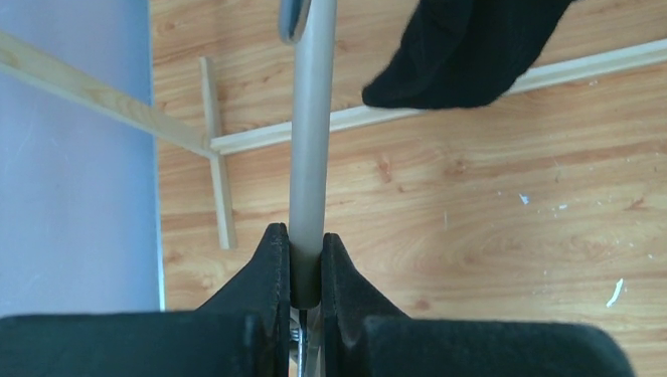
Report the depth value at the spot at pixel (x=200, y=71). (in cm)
~62.0 cm
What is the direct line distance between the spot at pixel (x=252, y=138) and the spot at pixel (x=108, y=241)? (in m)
~0.228 m
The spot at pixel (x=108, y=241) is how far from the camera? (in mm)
~543 mm
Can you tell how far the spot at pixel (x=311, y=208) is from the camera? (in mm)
~119 mm
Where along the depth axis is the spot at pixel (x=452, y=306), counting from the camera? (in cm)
~51.9 cm
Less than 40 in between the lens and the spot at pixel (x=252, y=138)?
yes
